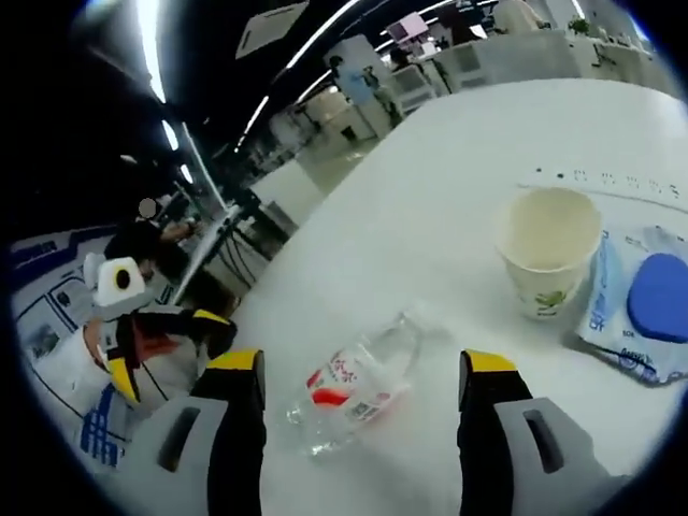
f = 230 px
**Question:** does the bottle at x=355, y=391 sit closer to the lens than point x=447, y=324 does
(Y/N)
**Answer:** Y

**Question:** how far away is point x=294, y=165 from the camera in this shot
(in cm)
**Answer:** I'd say 182.1 cm.

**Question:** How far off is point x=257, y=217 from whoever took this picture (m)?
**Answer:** It's roughly 0.627 m from the lens.

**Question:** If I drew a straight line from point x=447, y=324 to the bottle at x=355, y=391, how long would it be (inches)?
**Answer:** I'd say 3.8 in.

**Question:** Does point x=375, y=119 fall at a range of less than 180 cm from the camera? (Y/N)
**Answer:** N

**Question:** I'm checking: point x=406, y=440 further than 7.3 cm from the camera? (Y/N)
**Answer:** Y

